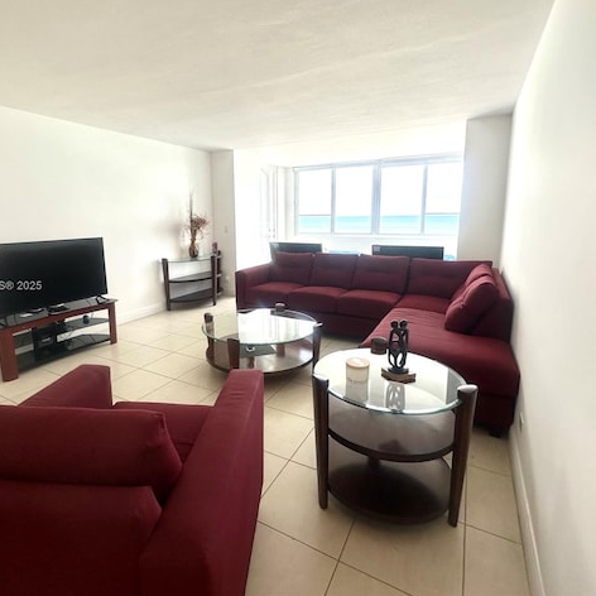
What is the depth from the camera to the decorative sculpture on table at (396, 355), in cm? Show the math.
Edge pixels: (393, 320), (403, 383)
Real size across the view ≈ 33.4 cm
Apparent size = sqrt((403 - 393)^2 + (383 - 320)^2) = 64 px
Focal length ≈ 350 px
Depth = focal length * real size / apparent size = 350 * 33.4 / 64 = 182.7 cm
